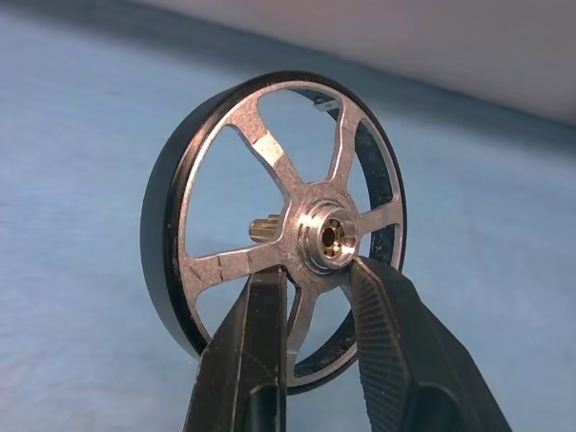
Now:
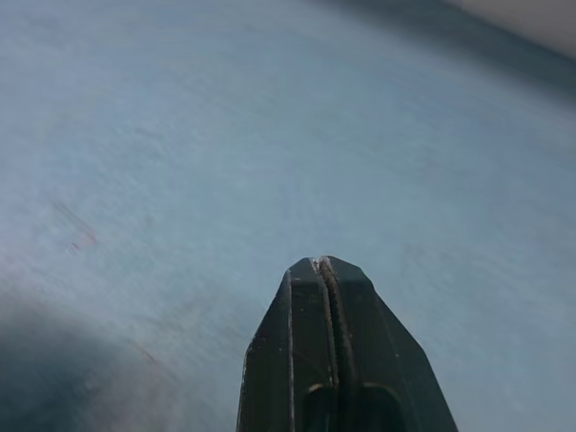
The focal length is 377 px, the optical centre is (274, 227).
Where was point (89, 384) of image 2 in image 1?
out of view
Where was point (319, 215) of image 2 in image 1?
hidden
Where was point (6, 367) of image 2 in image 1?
out of view
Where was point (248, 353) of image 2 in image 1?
on the gripper
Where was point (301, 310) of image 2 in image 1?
on the gripper
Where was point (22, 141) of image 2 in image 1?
out of view
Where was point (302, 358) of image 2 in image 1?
on the gripper
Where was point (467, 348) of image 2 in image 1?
hidden
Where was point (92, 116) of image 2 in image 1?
out of view
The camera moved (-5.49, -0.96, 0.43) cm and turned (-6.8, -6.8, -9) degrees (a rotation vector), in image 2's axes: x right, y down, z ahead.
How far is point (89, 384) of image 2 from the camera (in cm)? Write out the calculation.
In image 1: out of view, so can't triangulate
Depth by eye ≈ 12.2 cm
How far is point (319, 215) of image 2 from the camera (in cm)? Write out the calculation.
In image 1: hidden, so can't triangulate
Depth by eye ≈ 18.7 cm
